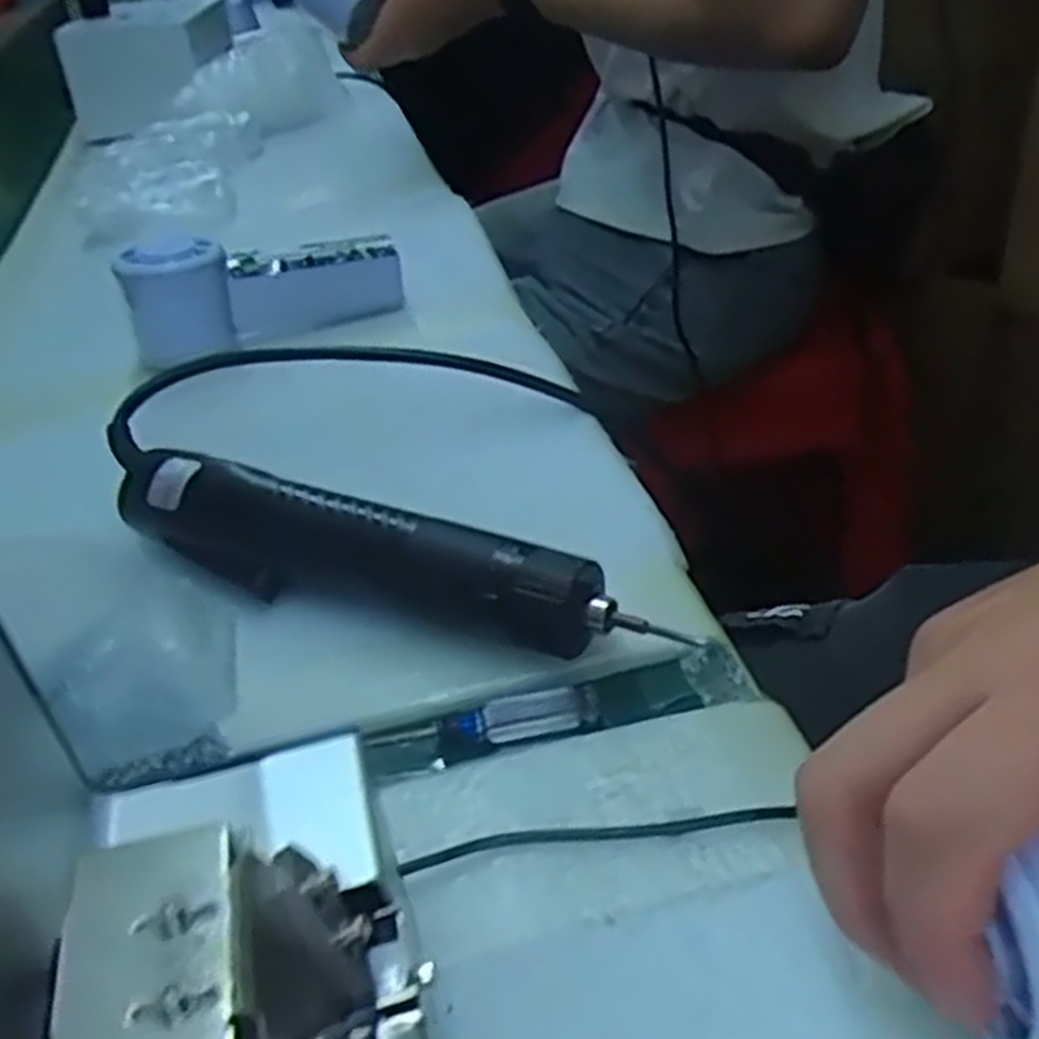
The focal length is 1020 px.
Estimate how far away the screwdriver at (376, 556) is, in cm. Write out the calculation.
Edges: (120, 490), (701, 645)
Real size across the view ~ 21.6 cm
Size in pixels = sqrt((701 - 120)**2 + (645 - 490)**2) = 601 px
Distance = focal length * real size / size in pixels = 1020 * 21.6 / 601 = 36.7 cm
